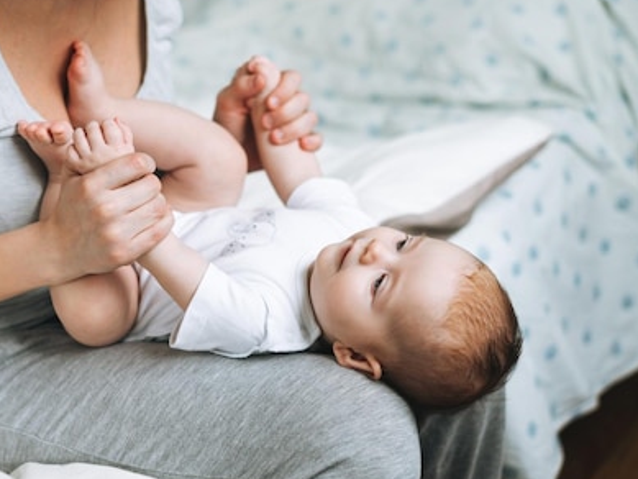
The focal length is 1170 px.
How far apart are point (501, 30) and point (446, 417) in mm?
1027

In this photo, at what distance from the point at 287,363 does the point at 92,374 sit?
0.21m

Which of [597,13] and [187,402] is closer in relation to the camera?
[187,402]

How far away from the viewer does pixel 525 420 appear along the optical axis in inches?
62.5

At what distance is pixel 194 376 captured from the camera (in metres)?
1.19

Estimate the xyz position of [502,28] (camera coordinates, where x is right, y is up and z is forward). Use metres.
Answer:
(0.33, 0.38, 2.15)

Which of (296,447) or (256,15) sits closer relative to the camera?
(296,447)

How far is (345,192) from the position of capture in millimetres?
1427

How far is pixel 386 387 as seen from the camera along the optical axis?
1197mm

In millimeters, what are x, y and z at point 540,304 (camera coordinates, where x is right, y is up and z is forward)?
(320, -94, 1706)

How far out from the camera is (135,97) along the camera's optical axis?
1.36m

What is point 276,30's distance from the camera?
2.37m

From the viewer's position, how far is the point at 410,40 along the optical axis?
2.23 m

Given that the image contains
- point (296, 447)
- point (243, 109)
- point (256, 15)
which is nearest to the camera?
point (296, 447)

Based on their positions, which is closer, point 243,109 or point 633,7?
point 243,109

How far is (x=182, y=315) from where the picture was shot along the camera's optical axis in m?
1.19

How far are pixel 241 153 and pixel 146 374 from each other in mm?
322

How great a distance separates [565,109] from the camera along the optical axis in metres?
2.06

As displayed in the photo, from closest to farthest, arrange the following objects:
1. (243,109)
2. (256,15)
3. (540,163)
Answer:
(243,109)
(540,163)
(256,15)

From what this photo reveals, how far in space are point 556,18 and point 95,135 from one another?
4.14 feet

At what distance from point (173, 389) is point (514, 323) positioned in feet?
1.21

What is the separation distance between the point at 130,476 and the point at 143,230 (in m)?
0.24

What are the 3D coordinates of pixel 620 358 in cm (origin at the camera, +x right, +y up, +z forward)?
(50, -20, 197)
